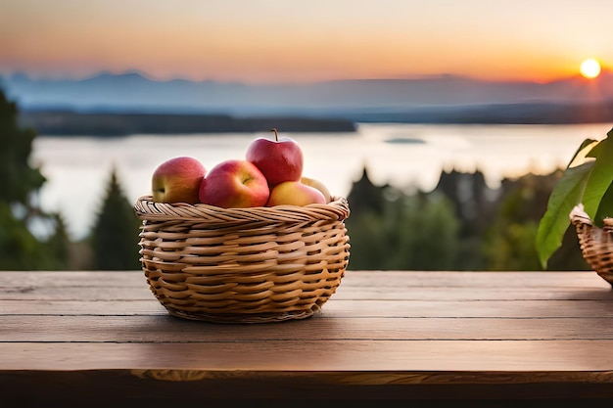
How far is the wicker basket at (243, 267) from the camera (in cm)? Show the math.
Edges: (139, 251), (350, 253)
Real size ≈ 23.8 cm
Apparent size = √((350 − 139)² + (253 − 251)²) = 211 px
Focal length ≈ 1430 px
Distance from the camera = focal length × real size / apparent size = 1430 × 23.8 / 211 = 161.3 cm
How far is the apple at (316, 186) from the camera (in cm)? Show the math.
Edges: (302, 176), (331, 201)
Real size ≈ 4.6 cm
Apparent size = √((331 − 302)² + (201 − 176)²) = 38 px
Distance from the camera = focal length × real size / apparent size = 1430 × 4.6 / 38 = 173.1 cm
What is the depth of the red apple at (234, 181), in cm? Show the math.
Edges: (199, 188), (269, 188)
Real size ≈ 7.9 cm
Apparent size = 269 − 199 = 70 px
Distance from the camera = focal length × real size / apparent size = 1430 × 7.9 / 70 = 161.4 cm
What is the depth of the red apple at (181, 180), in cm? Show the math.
Edges: (151, 177), (204, 177)
Real size ≈ 6.0 cm
Apparent size = 204 − 151 = 53 px
Distance from the camera = focal length × real size / apparent size = 1430 × 6.0 / 53 = 161.9 cm
